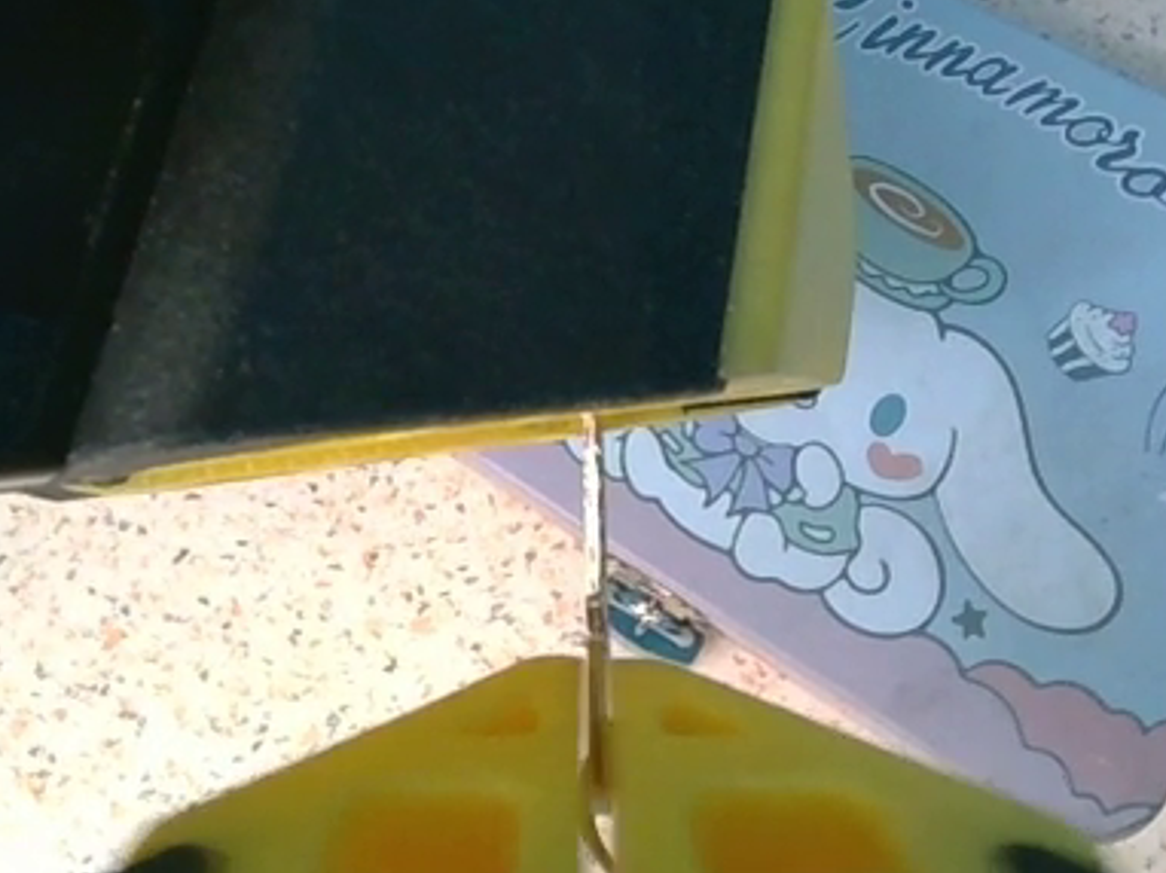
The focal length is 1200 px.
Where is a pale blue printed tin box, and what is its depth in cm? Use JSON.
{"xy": [1014, 538], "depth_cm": 20.3}
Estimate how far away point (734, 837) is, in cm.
7.2
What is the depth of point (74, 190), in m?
0.066
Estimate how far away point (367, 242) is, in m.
0.065
